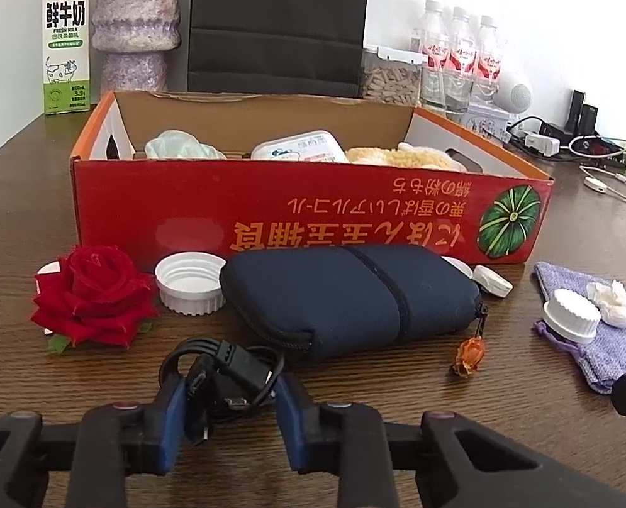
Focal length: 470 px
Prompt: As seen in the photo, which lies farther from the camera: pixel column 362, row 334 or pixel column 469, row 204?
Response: Pixel column 469, row 204

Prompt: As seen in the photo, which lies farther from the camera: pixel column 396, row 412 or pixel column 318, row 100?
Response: Pixel column 318, row 100

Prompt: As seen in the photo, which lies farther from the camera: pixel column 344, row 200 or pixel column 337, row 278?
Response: Pixel column 344, row 200

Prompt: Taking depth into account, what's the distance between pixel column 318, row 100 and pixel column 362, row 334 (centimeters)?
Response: ~32.7cm

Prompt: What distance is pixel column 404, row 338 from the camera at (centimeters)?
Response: ~22.4cm

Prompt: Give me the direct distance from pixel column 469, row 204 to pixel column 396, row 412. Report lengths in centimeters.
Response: ~16.0cm

